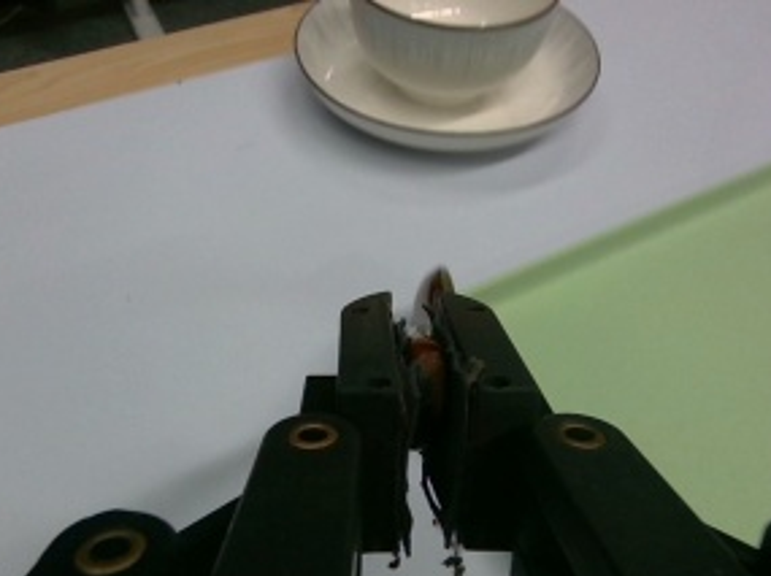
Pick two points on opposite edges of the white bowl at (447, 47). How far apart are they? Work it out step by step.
True span: about 8.9 cm
Edges: (366, 52), (534, 52)
Span in the image = 534 - 366 = 168 px
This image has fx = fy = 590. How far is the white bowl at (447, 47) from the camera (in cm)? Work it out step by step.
Distance from the camera = focal length * true span / span in the image = 590 * 8.9 / 168 = 31.3 cm
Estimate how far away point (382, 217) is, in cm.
31.0
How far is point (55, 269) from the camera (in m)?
0.285
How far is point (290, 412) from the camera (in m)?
0.243
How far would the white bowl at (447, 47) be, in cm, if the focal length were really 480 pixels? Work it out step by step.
Distance from the camera = focal length * true span / span in the image = 480 * 8.9 / 168 = 25.4 cm
